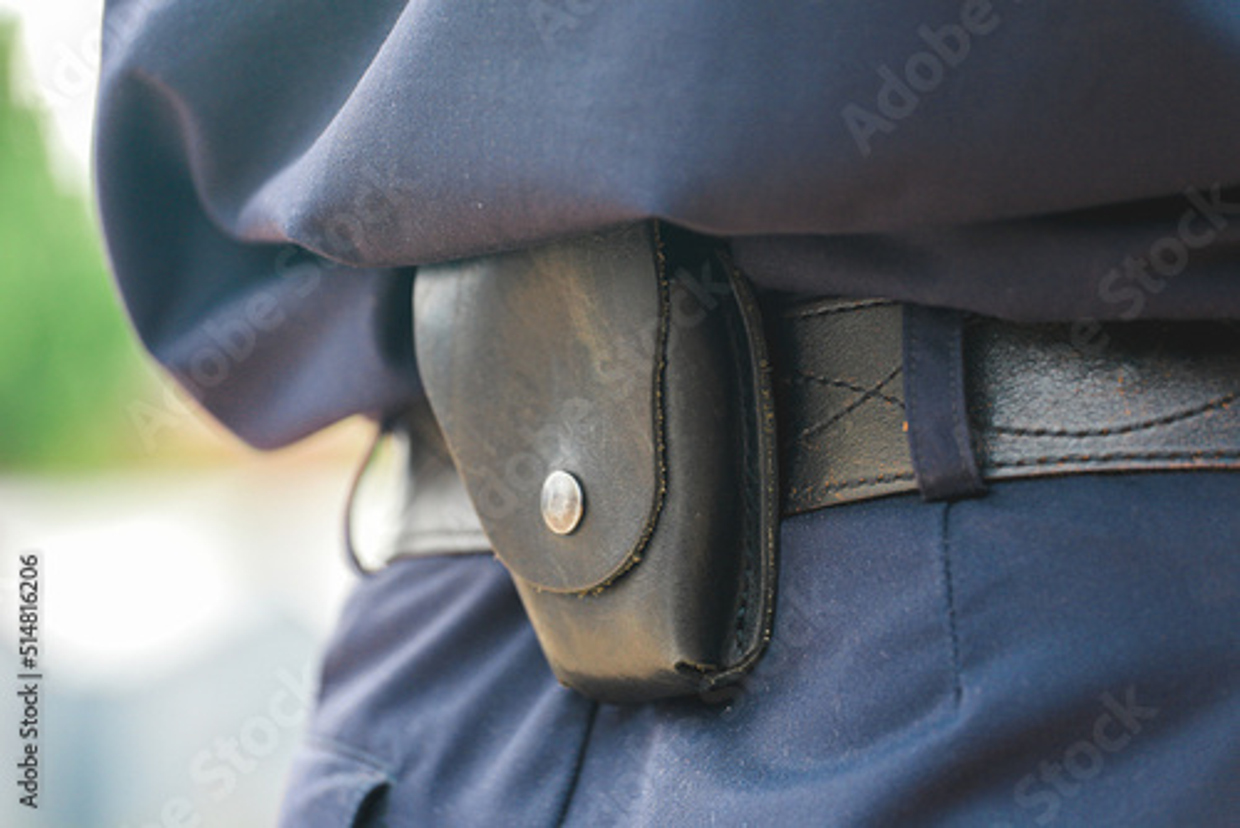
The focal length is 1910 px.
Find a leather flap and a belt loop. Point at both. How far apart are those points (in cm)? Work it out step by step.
Leather flap: at (554, 395), depth ≈ 50.9 cm
Belt loop: at (938, 405), depth ≈ 44.9 cm
Offset across the image ≈ 9.3 cm
Depth offset = 50.9 - 44.9 = 6.0 cm
Distance = √(offset across the image² + depth offset²) = √(9.3² + 6.0²) = 11.1 cm
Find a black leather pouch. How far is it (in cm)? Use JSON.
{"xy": [628, 447], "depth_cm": 49.1}
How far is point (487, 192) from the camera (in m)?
0.479
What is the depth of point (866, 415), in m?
0.466
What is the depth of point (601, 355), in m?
0.497
